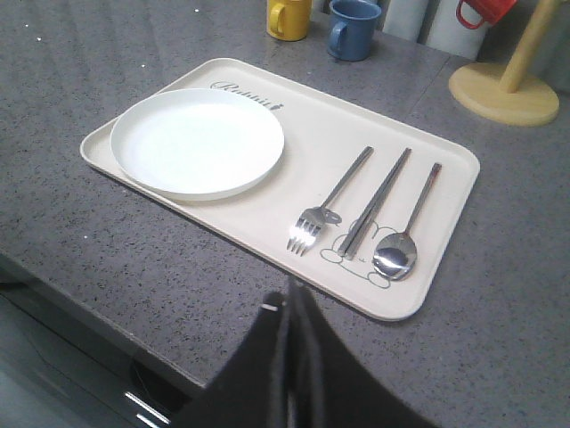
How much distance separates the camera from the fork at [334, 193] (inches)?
about 17.6 in
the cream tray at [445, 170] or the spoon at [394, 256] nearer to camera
the spoon
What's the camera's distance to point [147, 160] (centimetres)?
about 46.6 cm
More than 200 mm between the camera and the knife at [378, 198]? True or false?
true
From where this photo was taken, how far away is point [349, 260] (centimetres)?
about 39.8 cm
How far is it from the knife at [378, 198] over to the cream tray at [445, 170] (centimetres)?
about 9.9 cm
